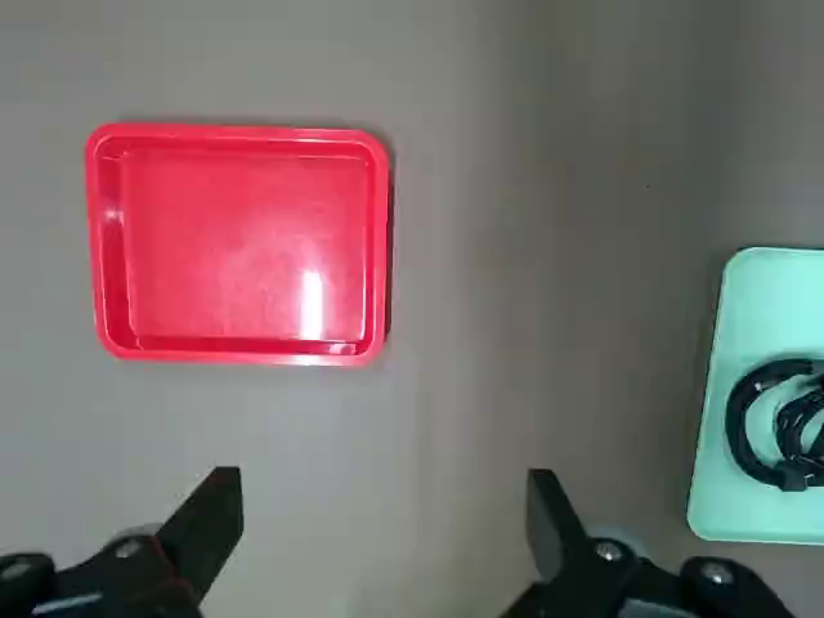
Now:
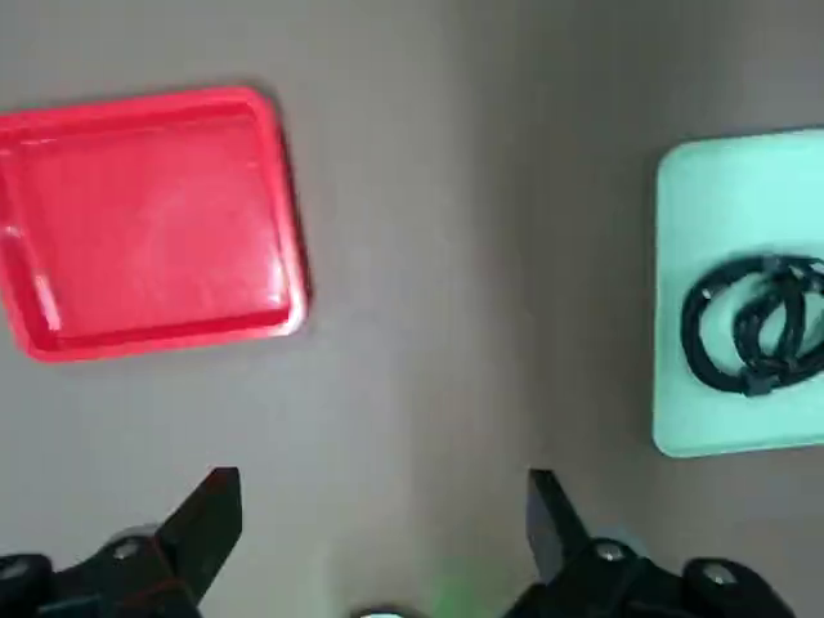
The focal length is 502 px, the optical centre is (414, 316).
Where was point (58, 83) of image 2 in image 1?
[191, 101]
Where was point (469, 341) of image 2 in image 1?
[528, 399]
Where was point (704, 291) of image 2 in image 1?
[757, 383]
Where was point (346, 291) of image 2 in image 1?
[421, 334]
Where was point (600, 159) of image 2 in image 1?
[675, 248]
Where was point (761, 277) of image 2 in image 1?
[807, 379]
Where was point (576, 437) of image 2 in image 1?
[614, 506]
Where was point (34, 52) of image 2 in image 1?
[176, 72]
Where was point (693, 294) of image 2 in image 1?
[743, 385]
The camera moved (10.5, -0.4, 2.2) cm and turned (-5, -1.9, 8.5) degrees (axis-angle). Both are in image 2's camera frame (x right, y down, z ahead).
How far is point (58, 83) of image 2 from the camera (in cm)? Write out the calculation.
Same point in image 1: (191, 101)
Lens distortion: small
Corrected for the turn = (191, 101) rotated by (5, 1.9, -8.5) degrees = (169, 87)
Shift in x = 169 - 58 = 111 px
Pixels from centre = 169 - 414 = -245 px
Depth = (focal length * move right - pixels from centre * move ahead) / shift = (502 * 10.5 - (-245) * 2.2) / 111 = (5271 - (-539)) / 111 = 5810 / 111 = 52.3 cm
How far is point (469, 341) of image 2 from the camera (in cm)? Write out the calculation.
Same point in image 1: (528, 399)
Lens distortion: small
Corrected for the turn = (528, 399) rotated by (5, 1.9, -8.5) degrees = (552, 336)
Shift in x = 552 - 469 = 83 px
Pixels from centre = 552 - 414 = 138 px
Depth = (focal length * move right - pixels from centre * move ahead) / shift = (502 * 10.5 - 138 * 2.2) / 83 = (5271 - 303.6) / 83 = 4967.4 / 83 = 59.8 cm
